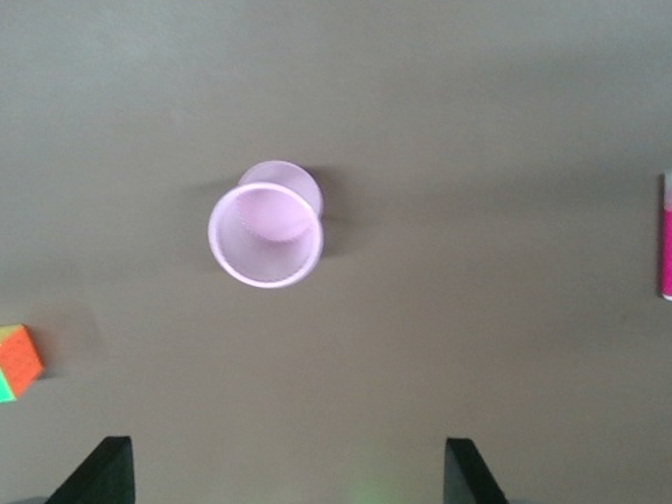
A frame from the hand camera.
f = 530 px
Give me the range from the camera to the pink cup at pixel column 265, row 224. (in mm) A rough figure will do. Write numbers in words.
Five hundred six millimetres
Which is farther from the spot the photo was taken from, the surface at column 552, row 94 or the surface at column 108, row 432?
The surface at column 108, row 432
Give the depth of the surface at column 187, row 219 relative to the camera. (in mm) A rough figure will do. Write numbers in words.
Five hundred twenty-three millimetres
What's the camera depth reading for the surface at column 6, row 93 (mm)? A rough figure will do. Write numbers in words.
Four hundred eighty-four millimetres
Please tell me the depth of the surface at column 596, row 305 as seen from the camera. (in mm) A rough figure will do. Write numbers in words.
Five hundred forty-five millimetres
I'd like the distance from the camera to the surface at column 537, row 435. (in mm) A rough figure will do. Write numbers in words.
Six hundred four millimetres
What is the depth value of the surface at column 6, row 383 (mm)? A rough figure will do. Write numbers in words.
Five hundred thirty-five millimetres
